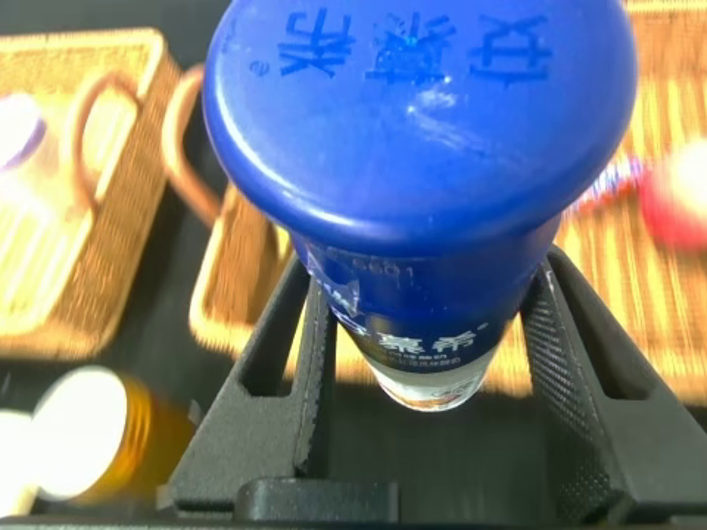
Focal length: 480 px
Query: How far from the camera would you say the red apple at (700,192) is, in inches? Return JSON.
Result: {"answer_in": 11.2}
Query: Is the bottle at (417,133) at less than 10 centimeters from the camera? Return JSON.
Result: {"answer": true}
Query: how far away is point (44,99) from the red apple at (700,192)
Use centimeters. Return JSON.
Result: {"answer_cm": 62.6}
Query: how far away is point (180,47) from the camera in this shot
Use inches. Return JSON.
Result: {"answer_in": 22.0}
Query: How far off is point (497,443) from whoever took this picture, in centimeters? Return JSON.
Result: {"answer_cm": 30.5}
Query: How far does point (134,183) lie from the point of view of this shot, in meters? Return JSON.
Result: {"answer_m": 0.431}
